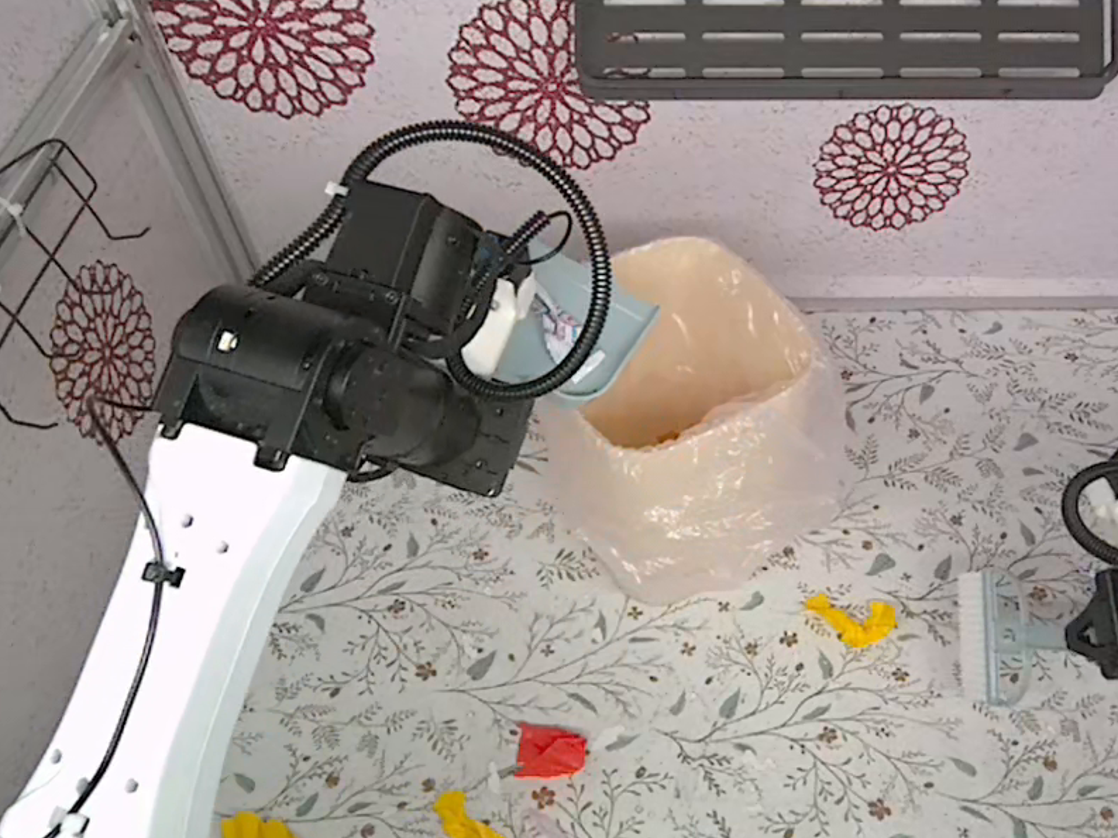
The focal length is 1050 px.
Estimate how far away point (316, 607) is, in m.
0.99
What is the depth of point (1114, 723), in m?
0.92
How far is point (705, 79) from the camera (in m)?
0.95
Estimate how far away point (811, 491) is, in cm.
83.8
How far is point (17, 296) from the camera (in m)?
0.78
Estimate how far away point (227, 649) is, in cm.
41.9
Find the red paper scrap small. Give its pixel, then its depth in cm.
(539, 751), 89.1 cm
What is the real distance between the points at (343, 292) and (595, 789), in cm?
54.6
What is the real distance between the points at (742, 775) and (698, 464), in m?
0.29
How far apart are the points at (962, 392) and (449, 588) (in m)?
0.58
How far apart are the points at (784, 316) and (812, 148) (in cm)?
32.9
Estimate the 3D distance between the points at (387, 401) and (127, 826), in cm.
19.0
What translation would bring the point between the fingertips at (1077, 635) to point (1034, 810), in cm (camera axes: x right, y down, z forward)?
0.8, 17.4, 12.7
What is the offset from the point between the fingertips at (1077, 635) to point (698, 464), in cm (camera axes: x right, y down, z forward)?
-27.1, -11.9, 3.7
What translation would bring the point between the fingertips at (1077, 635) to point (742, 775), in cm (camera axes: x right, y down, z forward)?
-23.5, 15.0, 14.3
